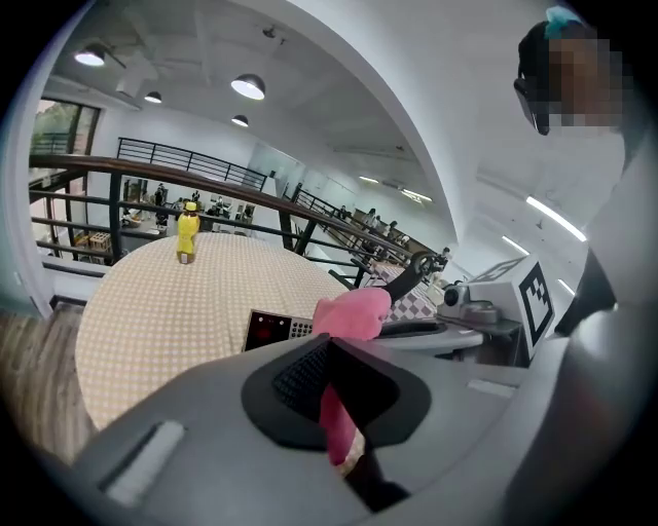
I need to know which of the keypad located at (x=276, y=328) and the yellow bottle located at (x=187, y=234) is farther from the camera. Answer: the yellow bottle
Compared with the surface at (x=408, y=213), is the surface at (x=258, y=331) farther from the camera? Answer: no
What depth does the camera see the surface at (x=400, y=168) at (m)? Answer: 4.90 meters
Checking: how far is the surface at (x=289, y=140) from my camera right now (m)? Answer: 5.21 meters
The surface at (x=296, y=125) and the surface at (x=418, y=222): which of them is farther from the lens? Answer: the surface at (x=418, y=222)
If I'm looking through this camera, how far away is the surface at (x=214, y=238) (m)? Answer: 0.66 meters
